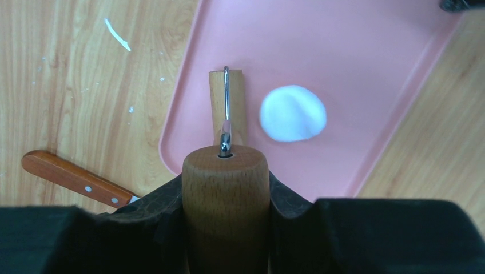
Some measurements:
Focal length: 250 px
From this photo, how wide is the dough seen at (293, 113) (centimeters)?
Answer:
Around 6.5 centimeters.
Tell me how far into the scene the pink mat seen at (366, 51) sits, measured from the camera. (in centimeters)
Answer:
Around 23.4 centimeters.
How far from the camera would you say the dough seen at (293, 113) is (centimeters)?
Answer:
Around 24.0 centimeters.
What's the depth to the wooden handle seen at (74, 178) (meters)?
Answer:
Around 0.262 meters.
